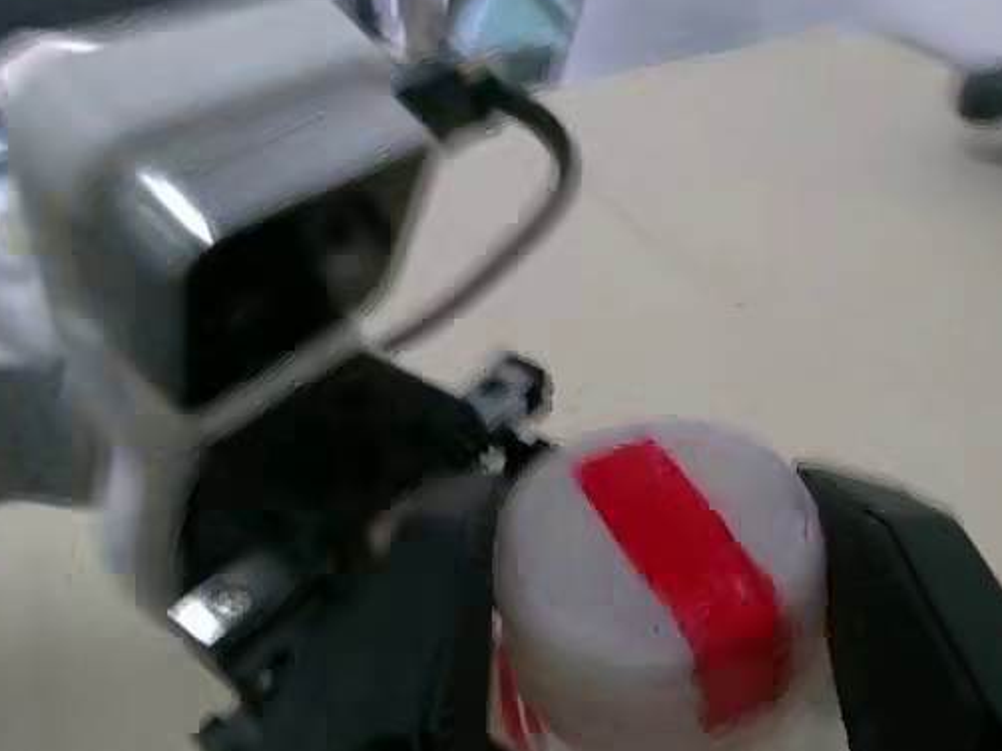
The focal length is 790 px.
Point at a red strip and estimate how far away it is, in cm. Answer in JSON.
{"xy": [722, 598], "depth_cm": 8.5}
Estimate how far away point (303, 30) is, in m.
0.096
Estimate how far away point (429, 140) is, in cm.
10.3
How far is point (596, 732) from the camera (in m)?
0.090
